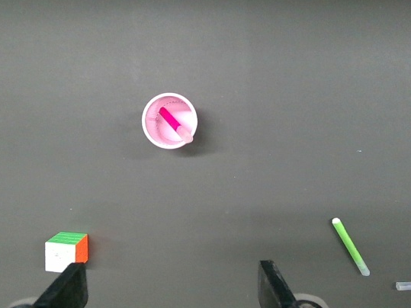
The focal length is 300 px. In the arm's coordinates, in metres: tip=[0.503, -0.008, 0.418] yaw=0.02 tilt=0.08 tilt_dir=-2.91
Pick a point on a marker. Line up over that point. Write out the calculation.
Marker: at (172, 123)
Where the gripper would land: (204, 178)
Offset right in the image ≈ -0.049 m
Offset up in the image ≈ 0.103 m
Image right, in the arm's axes = (cos(yaw), sin(yaw)) = (cos(0.02), sin(0.02)) = (1.000, 0.020)
Image up, in the arm's axes = (-sin(yaw), cos(yaw)) = (-0.020, 1.000)
Move = offset right × image right + offset up × image up = -0.049 × (1.000, 0.020) + 0.103 × (-0.020, 1.000) = (-0.051, 0.102) m
Target = tip + move = (0.503, -0.008) + (-0.051, 0.102) = (0.452, 0.094) m
Length of the move = √((-0.051)² + 0.102²) = 0.114 m
Lined up to begin with (within 0.02 m)? 0.114 ≥ 0.02, so no
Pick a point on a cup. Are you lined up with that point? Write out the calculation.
Cup: at (160, 132)
Where the gripper would land: (204, 178)
Offset right in the image ≈ -0.076 m
Offset up in the image ≈ 0.091 m
Image right, in the arm's axes = (cos(yaw), sin(yaw)) = (cos(0.02), sin(0.02)) = (1.000, 0.020)
Image up, in the arm's axes = (-sin(yaw), cos(yaw)) = (-0.020, 1.000)
Move = offset right × image right + offset up × image up = -0.076 × (1.000, 0.020) + 0.091 × (-0.020, 1.000) = (-0.078, 0.089) m
Target = tip + move = (0.503, -0.008) + (-0.078, 0.089) = (0.425, 0.081) m
Length of the move = √((-0.078)² + 0.089²) = 0.118 m
Lined up (within 0.02 m)? 0.118 ≥ 0.02, so no
